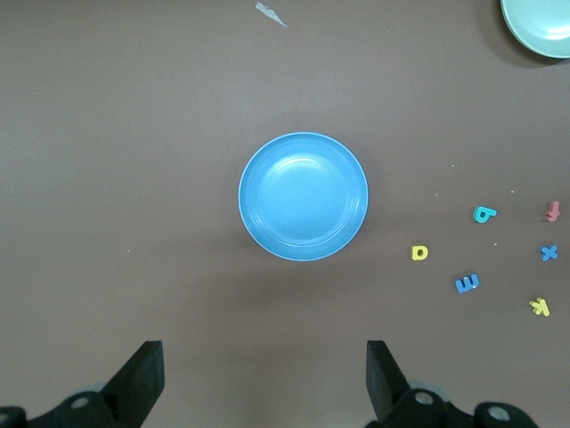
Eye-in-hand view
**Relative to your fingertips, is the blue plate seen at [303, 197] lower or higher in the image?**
higher

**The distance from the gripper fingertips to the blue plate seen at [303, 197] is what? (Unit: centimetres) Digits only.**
39.1

